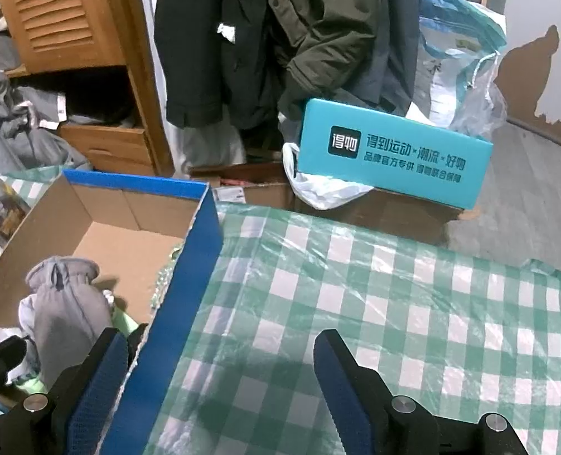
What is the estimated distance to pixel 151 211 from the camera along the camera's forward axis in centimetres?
42.4

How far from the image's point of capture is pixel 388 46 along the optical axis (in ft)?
1.670

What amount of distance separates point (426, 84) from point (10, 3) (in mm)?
1002

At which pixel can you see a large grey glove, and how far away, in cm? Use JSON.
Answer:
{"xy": [66, 304], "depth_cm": 30.0}

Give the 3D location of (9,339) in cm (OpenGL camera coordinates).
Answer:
(-13.5, -5.7, -12.7)

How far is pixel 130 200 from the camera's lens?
41.5 centimetres

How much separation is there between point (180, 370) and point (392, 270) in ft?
0.951

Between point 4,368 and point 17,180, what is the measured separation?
23.37 inches

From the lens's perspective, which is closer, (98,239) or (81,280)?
(81,280)

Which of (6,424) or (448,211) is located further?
(448,211)

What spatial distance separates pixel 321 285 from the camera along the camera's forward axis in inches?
16.61

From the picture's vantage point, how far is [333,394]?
0.313 feet

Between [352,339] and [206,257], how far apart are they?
0.198m

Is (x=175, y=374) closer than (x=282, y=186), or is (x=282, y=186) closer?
(x=175, y=374)

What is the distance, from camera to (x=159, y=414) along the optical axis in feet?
1.001

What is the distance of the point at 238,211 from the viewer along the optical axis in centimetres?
47.5

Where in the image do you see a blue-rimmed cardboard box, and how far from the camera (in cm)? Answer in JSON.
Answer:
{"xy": [202, 257], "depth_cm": 37.5}

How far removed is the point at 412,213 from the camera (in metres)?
0.650

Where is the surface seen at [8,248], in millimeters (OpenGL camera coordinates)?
(-321, -20, -315)
